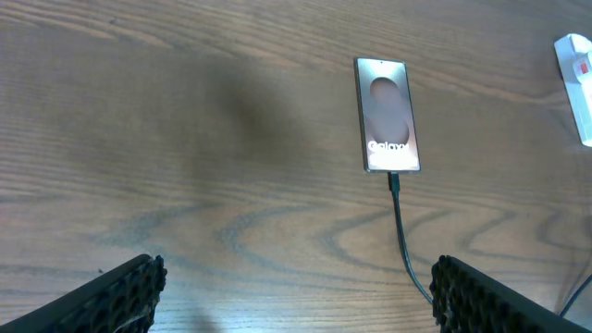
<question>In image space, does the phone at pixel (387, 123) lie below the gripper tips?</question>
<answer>No.</answer>
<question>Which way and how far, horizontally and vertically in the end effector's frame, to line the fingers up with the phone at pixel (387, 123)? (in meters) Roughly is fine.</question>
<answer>Shift 0.12 meters right and 0.05 meters down.</answer>
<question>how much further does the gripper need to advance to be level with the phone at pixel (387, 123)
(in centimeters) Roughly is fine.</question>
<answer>Approx. 32 centimeters.</answer>
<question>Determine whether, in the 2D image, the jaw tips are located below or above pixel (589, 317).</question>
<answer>In the 2D image, the jaw tips are above pixel (589, 317).</answer>
